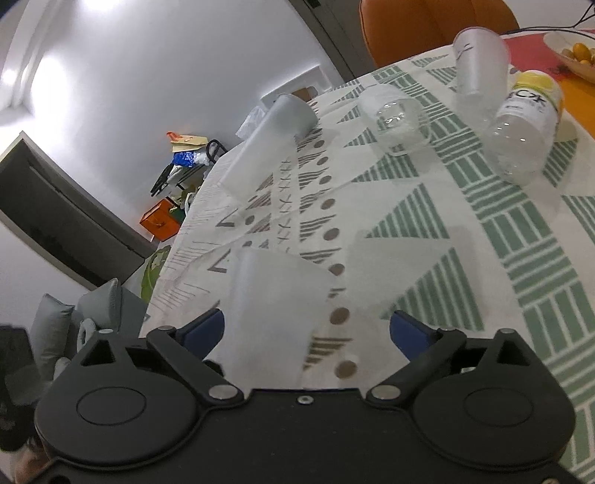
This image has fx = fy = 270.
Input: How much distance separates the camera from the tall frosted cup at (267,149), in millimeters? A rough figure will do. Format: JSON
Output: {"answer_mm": 401}
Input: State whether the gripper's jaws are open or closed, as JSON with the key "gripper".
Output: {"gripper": "open"}
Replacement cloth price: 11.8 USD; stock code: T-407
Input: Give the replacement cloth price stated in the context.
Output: 11.8 USD
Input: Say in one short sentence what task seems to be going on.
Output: A gripper seems to be getting ready to handle the clear cups and containers on a table.
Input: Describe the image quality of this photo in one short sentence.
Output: The image is somewhat soft and hazy, with a bright glare on the wall at the upper left.
